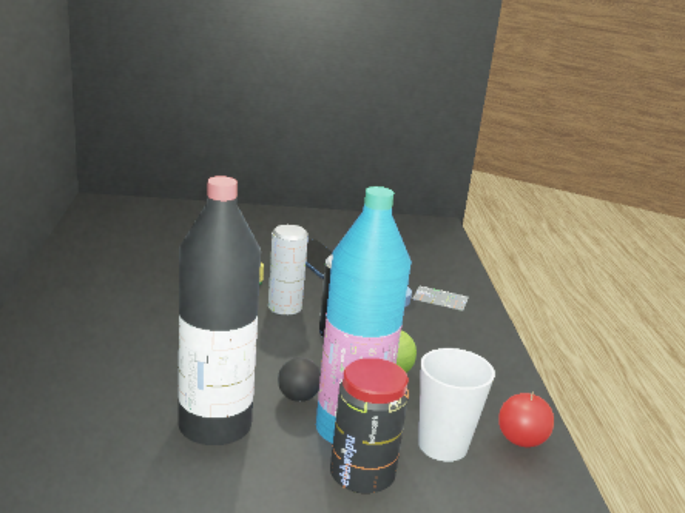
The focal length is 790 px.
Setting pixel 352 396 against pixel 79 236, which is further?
pixel 79 236

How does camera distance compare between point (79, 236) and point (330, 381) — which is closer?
point (330, 381)

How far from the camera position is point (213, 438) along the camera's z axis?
916 mm

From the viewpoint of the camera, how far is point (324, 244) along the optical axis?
4.846ft

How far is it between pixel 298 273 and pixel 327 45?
1.733 ft

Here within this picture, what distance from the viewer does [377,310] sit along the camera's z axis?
86.1 cm

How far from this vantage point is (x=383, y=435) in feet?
2.725

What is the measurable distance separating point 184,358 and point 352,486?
0.235 metres

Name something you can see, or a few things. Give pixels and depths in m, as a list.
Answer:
- ball (300, 379): 0.983 m
- cup (449, 404): 0.888 m
- bottle (363, 299): 0.855 m
- can (287, 270): 1.178 m

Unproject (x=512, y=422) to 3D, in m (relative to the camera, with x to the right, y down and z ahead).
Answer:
(0.206, 0.202, 0.946)

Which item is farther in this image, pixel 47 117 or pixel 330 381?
pixel 47 117

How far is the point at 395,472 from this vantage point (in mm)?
881

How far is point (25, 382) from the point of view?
99.8 cm

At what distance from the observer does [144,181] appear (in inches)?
62.61

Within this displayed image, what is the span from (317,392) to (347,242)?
240 millimetres

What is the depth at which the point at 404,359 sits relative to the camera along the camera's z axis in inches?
41.55

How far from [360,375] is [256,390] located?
0.238m

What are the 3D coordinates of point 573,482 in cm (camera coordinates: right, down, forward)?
(27.2, 26.7, 91.8)
